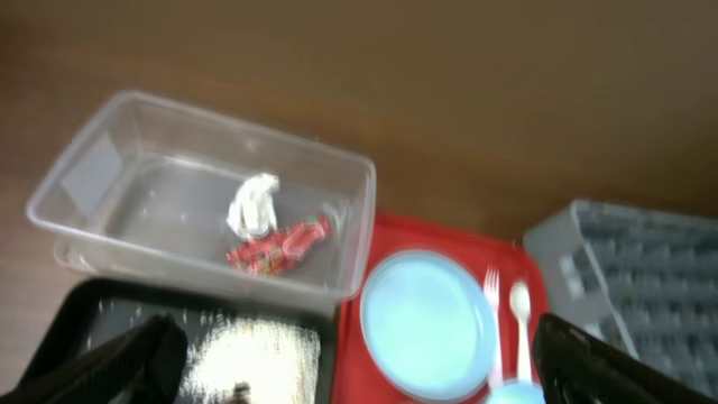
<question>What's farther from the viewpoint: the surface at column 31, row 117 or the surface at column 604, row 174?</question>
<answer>My answer is the surface at column 604, row 174.</answer>
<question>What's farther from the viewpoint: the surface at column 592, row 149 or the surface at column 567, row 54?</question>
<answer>My answer is the surface at column 592, row 149.</answer>
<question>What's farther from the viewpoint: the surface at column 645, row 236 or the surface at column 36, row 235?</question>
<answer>My answer is the surface at column 645, row 236.</answer>
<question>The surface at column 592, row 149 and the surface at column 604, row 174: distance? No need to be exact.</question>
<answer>I get 8 centimetres.</answer>
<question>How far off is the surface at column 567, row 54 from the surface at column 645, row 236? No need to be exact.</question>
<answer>About 31 centimetres.</answer>
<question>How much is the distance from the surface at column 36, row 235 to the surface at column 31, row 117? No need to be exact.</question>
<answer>It's about 18 centimetres.</answer>
